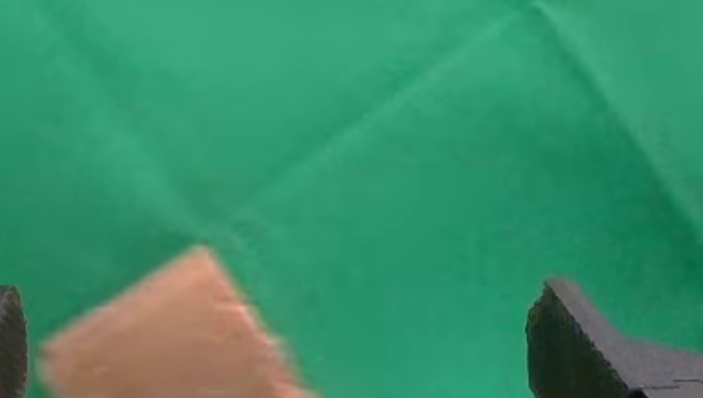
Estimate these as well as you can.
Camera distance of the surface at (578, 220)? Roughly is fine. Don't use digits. five hundred twenty-six millimetres
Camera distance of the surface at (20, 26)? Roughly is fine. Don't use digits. three hundred ninety-three millimetres
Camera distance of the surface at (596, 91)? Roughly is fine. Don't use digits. five hundred thirty-seven millimetres
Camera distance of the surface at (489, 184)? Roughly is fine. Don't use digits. five hundred two millimetres
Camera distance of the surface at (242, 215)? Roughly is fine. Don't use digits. four hundred thirty-seven millimetres
